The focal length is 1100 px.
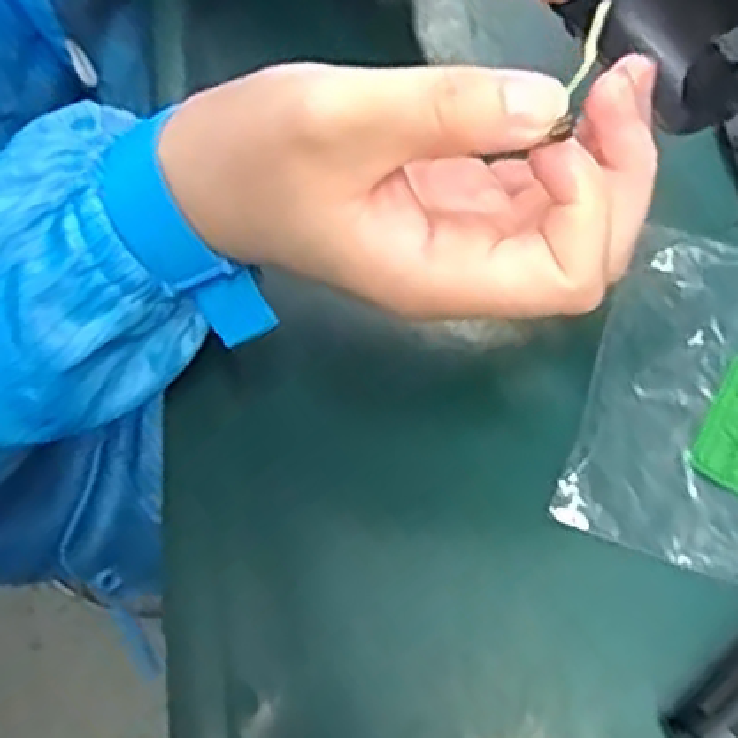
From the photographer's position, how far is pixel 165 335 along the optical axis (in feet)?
1.152

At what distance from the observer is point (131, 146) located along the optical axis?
1.016 ft

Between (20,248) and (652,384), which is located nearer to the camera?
(20,248)

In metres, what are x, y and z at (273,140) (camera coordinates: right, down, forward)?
(-0.023, -0.056, 0.274)

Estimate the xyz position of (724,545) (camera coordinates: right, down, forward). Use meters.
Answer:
(0.114, 0.057, 0.347)

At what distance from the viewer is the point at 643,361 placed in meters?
0.369

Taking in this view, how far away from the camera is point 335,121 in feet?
0.865

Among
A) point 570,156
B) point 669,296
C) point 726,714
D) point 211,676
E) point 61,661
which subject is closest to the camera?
point 570,156

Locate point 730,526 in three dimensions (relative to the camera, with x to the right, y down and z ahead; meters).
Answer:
(0.117, 0.051, 0.349)

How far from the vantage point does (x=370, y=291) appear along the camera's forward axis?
0.282 meters

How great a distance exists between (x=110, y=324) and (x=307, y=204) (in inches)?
3.09

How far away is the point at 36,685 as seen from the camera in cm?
105.8

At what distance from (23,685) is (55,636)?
56 millimetres

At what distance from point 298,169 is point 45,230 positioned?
0.083 metres

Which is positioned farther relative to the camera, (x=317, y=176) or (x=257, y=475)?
(x=257, y=475)

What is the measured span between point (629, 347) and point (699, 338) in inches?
1.00

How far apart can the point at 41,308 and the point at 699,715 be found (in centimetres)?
21.7

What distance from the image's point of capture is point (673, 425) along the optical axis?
1.185 ft

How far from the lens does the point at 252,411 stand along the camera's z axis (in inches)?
14.82

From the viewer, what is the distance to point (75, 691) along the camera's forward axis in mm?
1054

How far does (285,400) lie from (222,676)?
0.313 feet

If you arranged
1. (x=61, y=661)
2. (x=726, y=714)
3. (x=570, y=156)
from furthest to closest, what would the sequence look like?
(x=61, y=661) → (x=726, y=714) → (x=570, y=156)

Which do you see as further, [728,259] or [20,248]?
[728,259]
